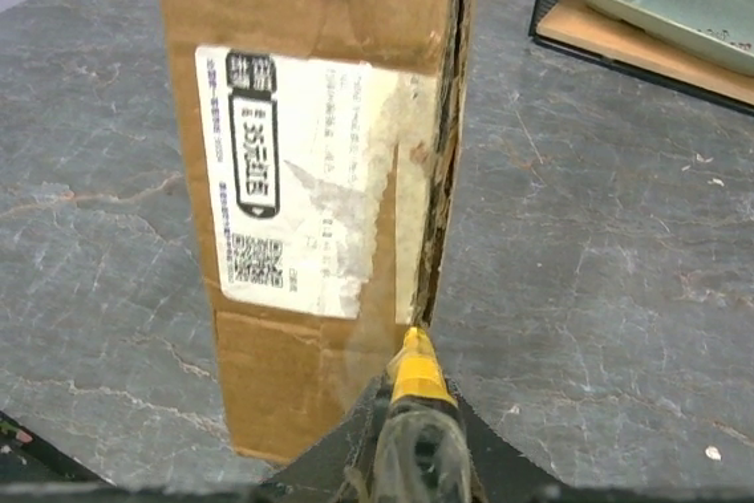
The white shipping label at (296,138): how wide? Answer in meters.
0.049 meters
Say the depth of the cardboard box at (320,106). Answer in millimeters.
133 millimeters
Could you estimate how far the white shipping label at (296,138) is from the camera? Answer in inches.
5.4 inches
